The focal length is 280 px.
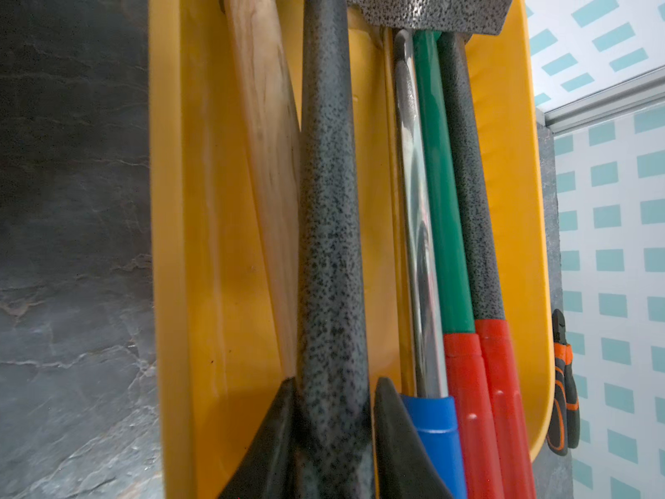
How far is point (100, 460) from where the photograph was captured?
0.127 m

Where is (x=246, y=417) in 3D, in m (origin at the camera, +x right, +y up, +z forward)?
(-0.047, -0.086, 0.155)

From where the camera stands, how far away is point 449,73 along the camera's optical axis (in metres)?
0.217

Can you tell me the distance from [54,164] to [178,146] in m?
0.087

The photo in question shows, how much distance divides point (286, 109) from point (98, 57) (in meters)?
0.095

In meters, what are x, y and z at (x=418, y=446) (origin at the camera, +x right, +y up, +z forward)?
(0.021, -0.044, 0.068)

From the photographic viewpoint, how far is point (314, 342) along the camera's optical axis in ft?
0.276

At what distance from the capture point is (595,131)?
16.71 inches

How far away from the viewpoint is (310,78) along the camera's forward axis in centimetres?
11.7

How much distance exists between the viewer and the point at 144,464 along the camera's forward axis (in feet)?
0.442

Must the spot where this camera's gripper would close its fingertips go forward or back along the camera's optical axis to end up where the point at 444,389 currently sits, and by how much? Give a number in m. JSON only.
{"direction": "forward", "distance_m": 0.035}

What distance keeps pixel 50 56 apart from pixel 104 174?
51 millimetres

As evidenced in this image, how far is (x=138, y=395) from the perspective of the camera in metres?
0.134

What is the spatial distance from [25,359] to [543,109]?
62.3 centimetres

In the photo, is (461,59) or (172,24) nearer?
(172,24)

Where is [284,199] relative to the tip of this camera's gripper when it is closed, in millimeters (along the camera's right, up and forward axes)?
(-21, 68, 18)

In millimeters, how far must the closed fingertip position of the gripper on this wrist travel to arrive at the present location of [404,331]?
58

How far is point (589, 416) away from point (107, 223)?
0.627 meters

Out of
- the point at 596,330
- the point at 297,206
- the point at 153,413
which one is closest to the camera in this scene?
the point at 297,206

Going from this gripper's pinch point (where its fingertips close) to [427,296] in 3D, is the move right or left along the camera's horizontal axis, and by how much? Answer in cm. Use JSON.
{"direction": "right", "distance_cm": 4.7}

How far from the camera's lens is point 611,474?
401 millimetres

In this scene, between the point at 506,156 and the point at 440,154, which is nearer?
the point at 440,154

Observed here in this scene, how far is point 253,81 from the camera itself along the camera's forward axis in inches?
4.81

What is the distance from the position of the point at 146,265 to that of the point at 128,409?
6.3 cm

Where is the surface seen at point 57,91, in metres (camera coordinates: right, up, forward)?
(-0.122, 0.065, 0.123)

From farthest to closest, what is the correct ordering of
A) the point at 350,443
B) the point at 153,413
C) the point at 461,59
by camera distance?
1. the point at 461,59
2. the point at 153,413
3. the point at 350,443

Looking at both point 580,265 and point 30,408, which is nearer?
point 30,408
